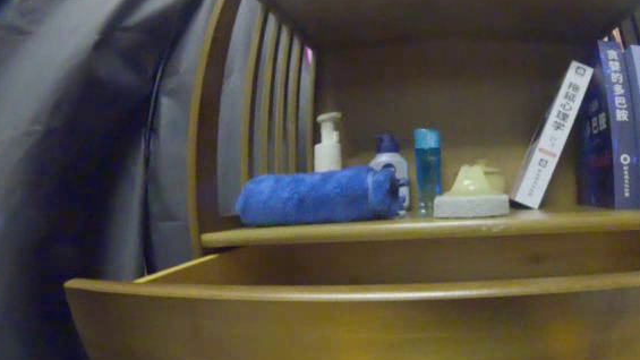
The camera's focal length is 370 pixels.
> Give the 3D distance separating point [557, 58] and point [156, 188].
~83.4 centimetres
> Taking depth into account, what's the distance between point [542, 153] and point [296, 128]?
~37.2 centimetres
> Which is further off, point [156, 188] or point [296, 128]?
point [156, 188]
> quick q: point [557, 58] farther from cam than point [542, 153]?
yes
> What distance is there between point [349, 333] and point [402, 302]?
~2.7 centimetres
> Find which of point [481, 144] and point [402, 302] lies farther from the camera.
point [481, 144]
